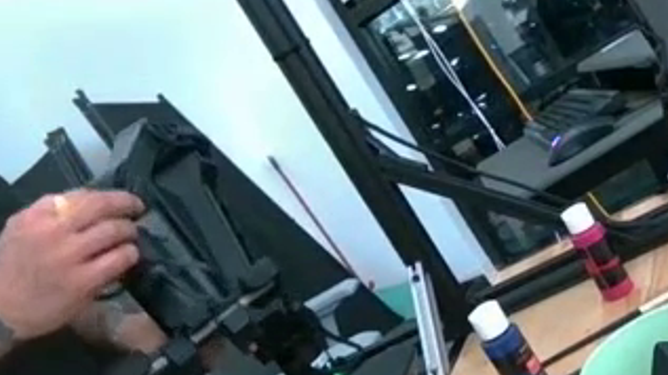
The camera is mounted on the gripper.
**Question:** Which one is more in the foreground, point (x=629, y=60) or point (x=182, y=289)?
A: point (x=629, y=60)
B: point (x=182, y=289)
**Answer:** B

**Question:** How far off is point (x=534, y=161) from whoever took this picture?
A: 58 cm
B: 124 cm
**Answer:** B

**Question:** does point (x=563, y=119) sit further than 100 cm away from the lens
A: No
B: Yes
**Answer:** B

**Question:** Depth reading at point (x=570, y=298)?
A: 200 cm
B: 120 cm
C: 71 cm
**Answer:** C

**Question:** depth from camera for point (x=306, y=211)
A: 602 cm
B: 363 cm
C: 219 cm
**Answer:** B

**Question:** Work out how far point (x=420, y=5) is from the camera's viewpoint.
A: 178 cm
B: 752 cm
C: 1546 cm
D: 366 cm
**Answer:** D

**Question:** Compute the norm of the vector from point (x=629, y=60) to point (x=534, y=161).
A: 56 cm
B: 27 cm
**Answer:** B

